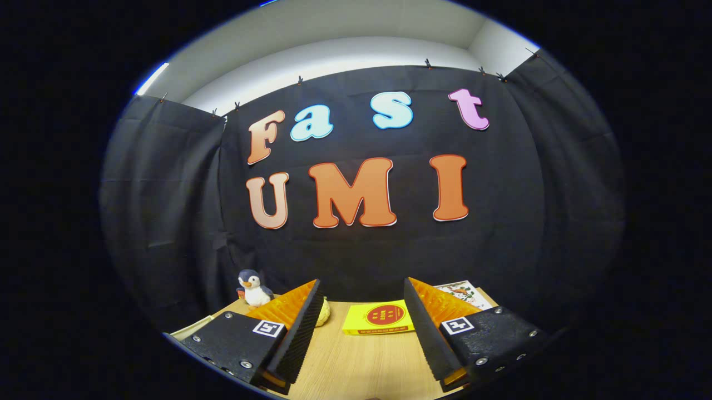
Q: What's the difference between how far pixel [223, 296] is and how far pixel [353, 314] is from the camera (cm)?
A: 27.2 cm
Q: What's the difference between how far pixel [317, 90] is and how far pixel [408, 330] is from the camera (cm)?
A: 35.8 cm
Q: How far is pixel [276, 160] from where the picture was taken (cm)?
A: 81.0 cm
Q: What's the depth of pixel [354, 121] in this frame (cm)?
A: 72.0 cm
Q: Estimate how far from the lens pixel [455, 95] is. Measure in cm.
A: 61.9 cm
Q: Find the distance between pixel [354, 121] and pixel [317, 90]. Measure in cm.
A: 34.0 cm
